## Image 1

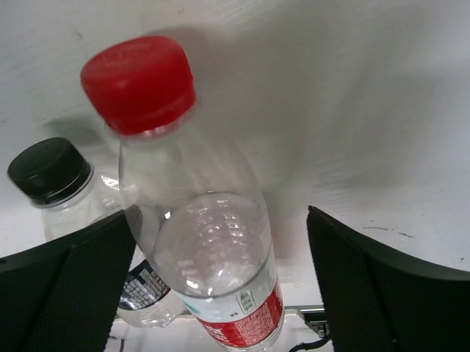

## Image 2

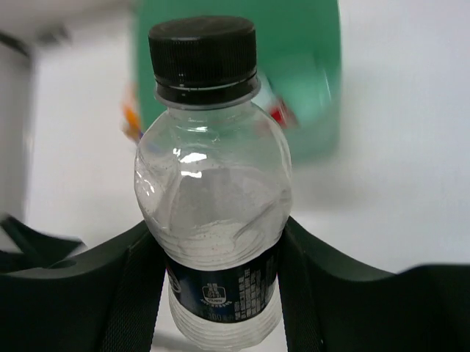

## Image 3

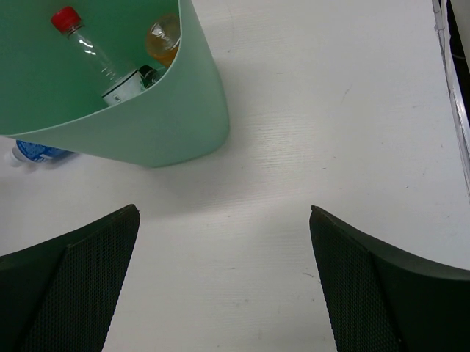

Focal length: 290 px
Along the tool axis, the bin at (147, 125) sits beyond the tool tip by 13.7cm.
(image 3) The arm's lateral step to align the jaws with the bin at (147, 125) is 8.0cm left.
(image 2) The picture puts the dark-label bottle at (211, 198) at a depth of 8.5cm.
